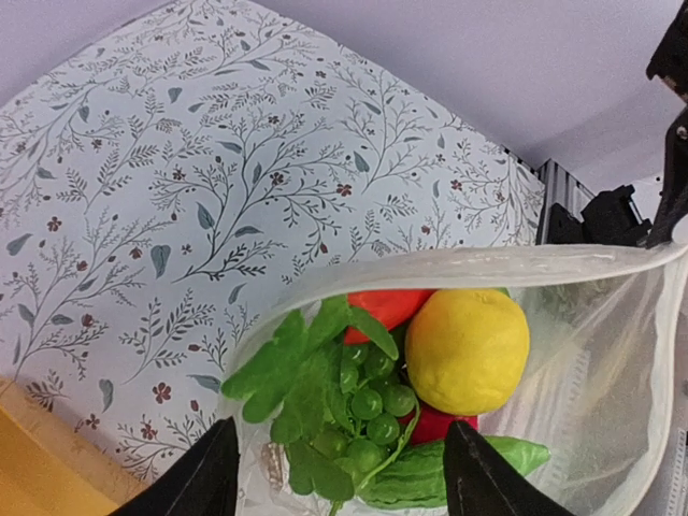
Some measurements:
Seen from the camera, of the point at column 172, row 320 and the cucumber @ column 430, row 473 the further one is the point at column 172, row 320.
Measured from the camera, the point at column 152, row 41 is 43.0 cm away.
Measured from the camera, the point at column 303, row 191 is 38.8 cm away.
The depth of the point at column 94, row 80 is 37.4 cm.
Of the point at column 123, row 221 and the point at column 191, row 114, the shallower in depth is the point at column 123, row 221.
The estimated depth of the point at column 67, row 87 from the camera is 35.7 cm.
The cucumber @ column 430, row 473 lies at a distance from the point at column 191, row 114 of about 42.6 cm.
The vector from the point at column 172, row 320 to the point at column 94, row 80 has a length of 35.1 cm.
